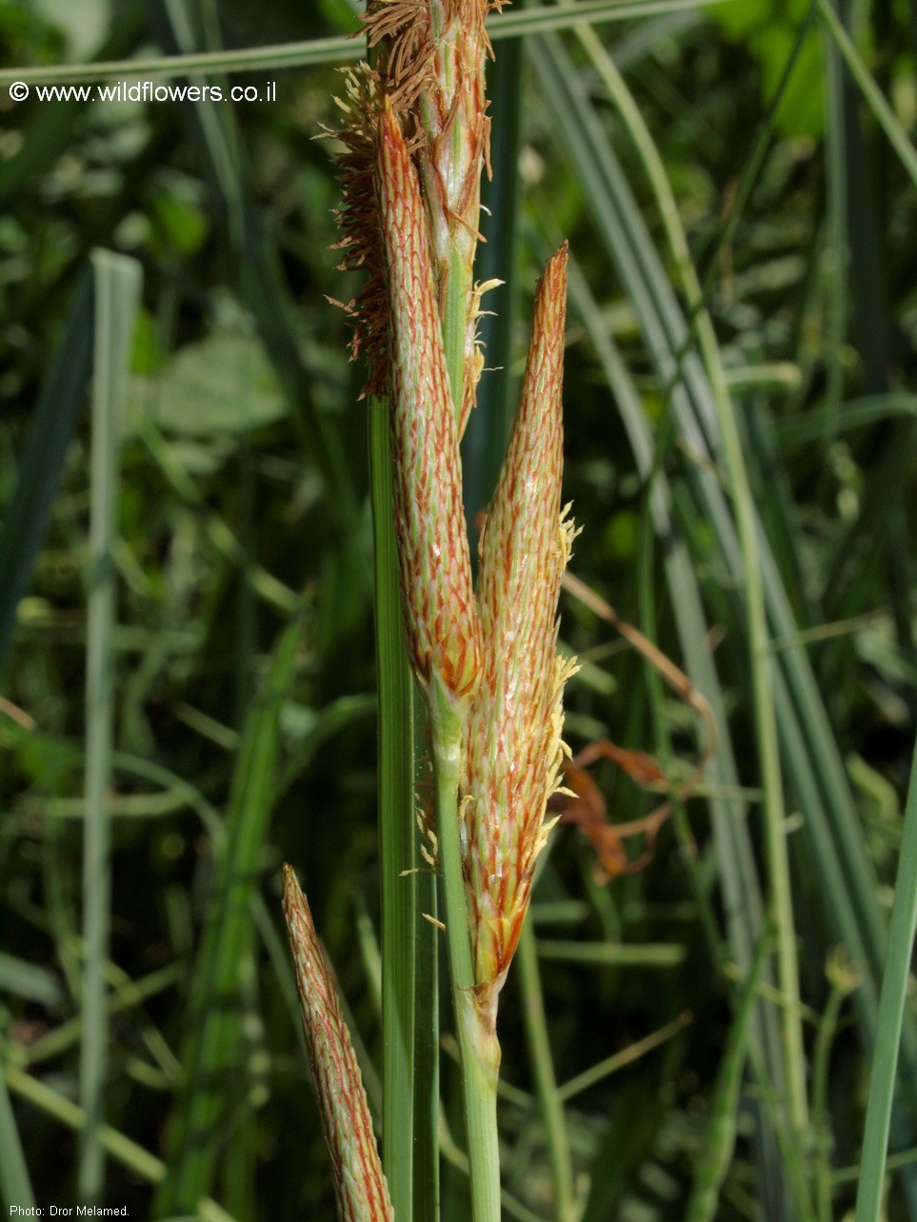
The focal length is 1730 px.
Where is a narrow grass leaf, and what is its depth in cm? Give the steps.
Position in the image: (100, 683)
Edge pixels: (86, 1196), (115, 258)
Size in the image = √((115 - 86)² + (1196 - 258)²) = 938 px
Actual size ≈ 7.5 cm
Depth = focal length × actual size / size in the image = 1730 × 7.5 / 938 = 13.8 cm
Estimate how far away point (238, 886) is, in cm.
14.3
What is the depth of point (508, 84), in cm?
13.6
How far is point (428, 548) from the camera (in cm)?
7.2
